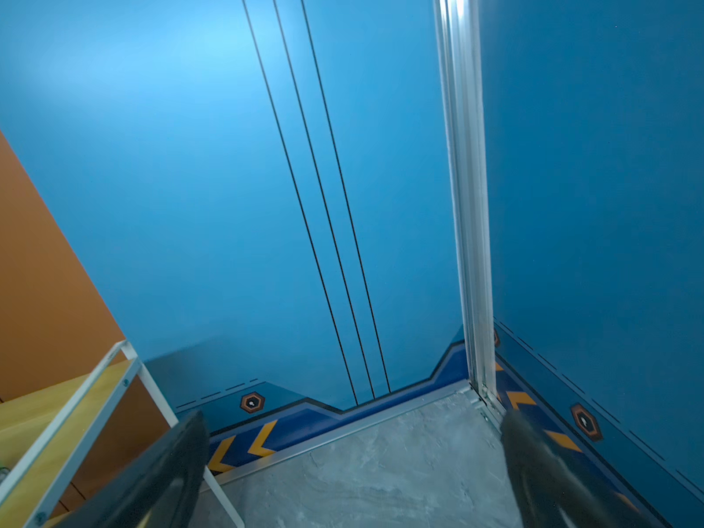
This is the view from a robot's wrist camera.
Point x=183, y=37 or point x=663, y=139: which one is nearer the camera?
Point x=663, y=139.
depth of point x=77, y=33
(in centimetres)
34.3 cm.
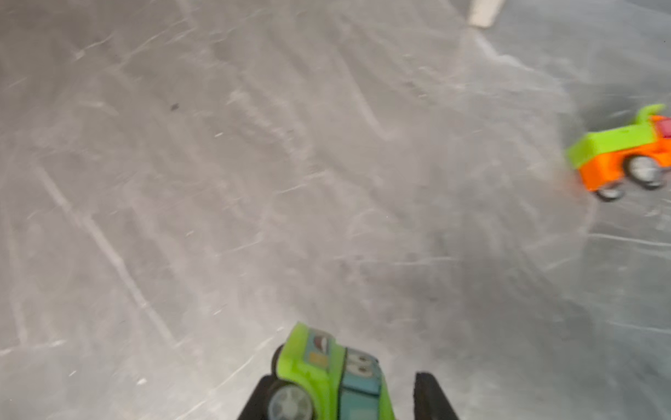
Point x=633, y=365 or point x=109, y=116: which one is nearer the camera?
Point x=633, y=365.
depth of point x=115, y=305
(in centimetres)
19.8 cm.
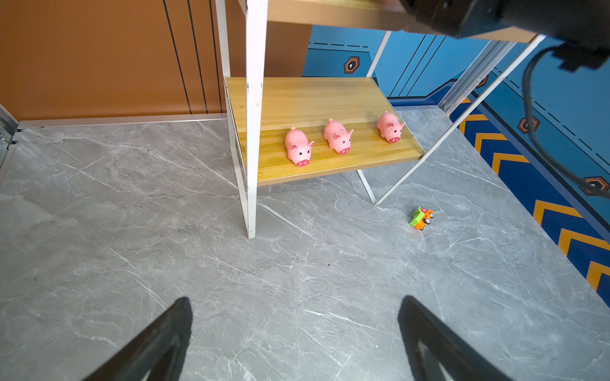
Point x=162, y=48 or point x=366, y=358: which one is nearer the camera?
Point x=366, y=358.
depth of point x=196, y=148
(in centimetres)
46.1 cm.
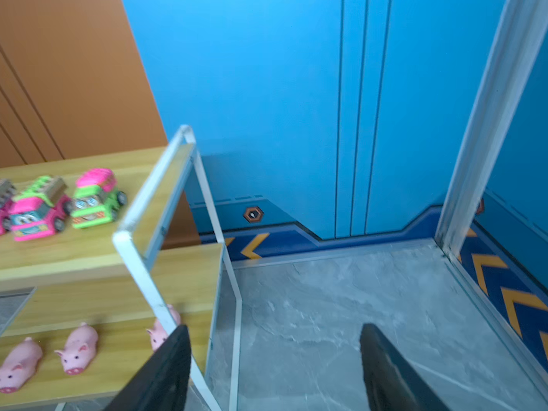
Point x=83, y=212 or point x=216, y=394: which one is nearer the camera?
Point x=83, y=212.
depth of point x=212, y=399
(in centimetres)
31.2 cm.
